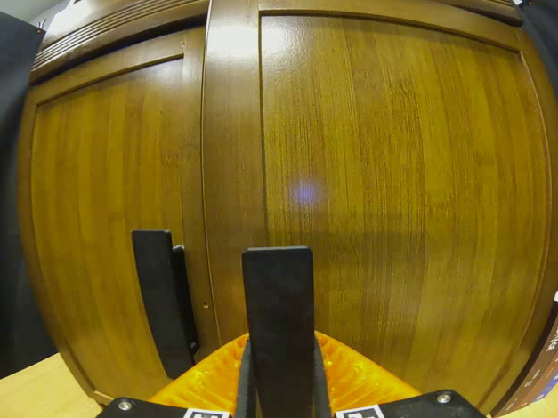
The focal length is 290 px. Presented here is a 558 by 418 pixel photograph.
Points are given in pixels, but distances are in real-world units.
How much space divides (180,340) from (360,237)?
16.6 cm

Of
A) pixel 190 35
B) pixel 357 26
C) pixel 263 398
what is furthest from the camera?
pixel 190 35

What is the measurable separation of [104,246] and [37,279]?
0.15 meters

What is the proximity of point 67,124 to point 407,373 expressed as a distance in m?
0.42

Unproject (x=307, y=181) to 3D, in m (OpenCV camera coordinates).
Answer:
(0.017, -0.018, 0.167)

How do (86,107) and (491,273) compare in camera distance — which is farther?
(86,107)

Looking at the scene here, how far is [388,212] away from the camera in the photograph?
166 mm

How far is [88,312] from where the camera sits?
0.817ft

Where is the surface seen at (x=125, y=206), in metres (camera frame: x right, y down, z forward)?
(-0.136, -0.002, 0.226)

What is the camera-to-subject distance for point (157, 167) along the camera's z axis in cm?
21.7

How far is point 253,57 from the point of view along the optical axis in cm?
15.4

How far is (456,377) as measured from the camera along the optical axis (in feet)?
0.59

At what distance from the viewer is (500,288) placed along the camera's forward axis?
180mm

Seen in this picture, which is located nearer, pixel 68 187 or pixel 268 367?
pixel 268 367

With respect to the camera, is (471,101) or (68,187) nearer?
(471,101)

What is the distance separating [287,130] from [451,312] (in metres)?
0.19

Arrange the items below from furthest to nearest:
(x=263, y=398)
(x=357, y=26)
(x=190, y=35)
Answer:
1. (x=190, y=35)
2. (x=357, y=26)
3. (x=263, y=398)

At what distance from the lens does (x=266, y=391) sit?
11.3cm

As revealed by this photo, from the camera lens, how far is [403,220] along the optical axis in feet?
0.55

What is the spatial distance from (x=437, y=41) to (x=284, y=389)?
0.868 feet

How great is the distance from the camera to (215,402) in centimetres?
7.4

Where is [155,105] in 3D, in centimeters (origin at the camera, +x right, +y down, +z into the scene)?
(-10.6, -10.0, 21.3)

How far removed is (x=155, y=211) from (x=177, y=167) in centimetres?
4.6
